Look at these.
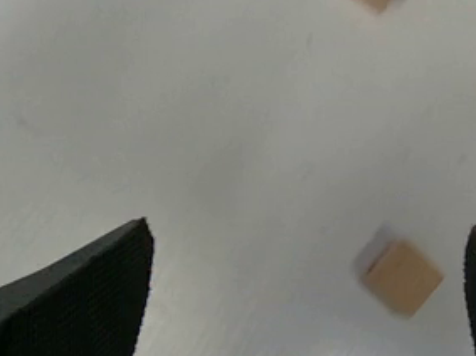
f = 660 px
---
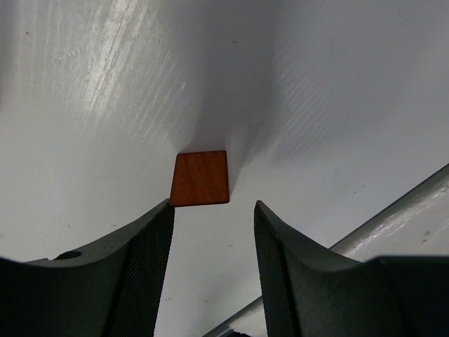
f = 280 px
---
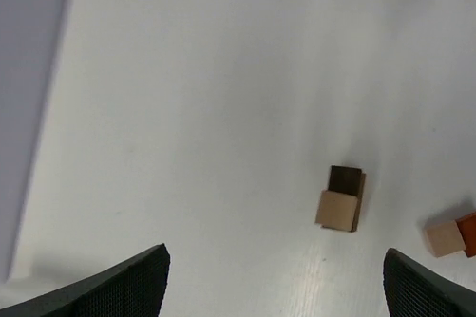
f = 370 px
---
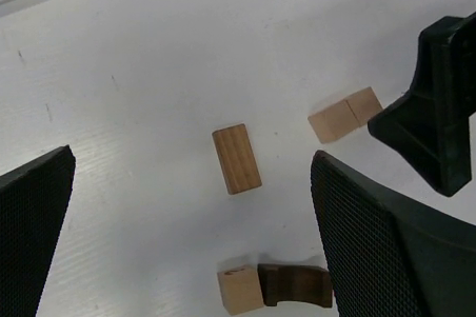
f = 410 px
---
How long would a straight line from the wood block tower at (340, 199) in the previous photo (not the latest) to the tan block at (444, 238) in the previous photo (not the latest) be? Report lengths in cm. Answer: 12.8 centimeters
